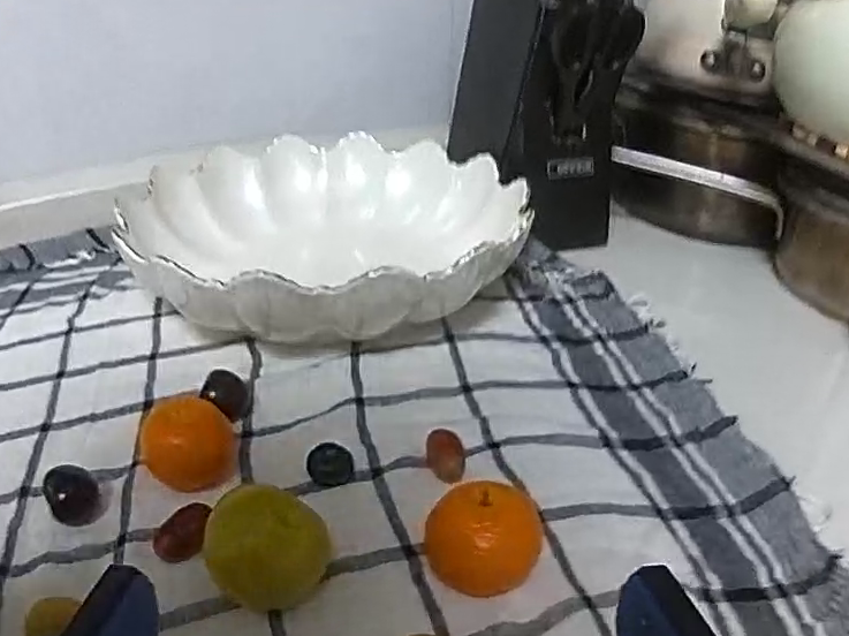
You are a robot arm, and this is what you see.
**To crop this photo so the yellow-green fruit located at (265, 545) stays in but the knife block located at (533, 125) is cut off, which side should I trim from, right or left?**
right

**Is it wrong to say the knife block located at (533, 125) isn't to the left of the yellow-green fruit located at (265, 545)?**
no

**Suppose the image is mirrored top-to-bottom; is the knife block located at (533, 125) then positioned higher in it than the yellow-green fruit located at (265, 545)?**
no

**Compared with panning right, does panning the camera left carry less or more chance of the white scalloped bowl located at (217, 297) blocking the middle of the view?**
more

